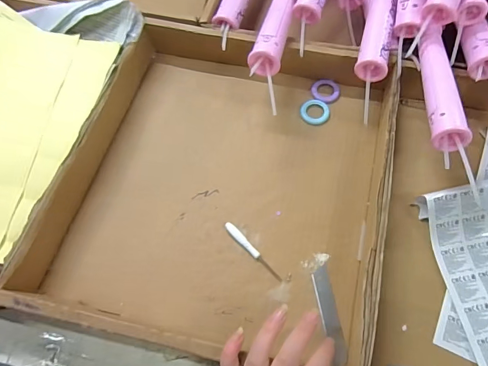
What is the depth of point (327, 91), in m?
0.489
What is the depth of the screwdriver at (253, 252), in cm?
40.1
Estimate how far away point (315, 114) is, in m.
0.472
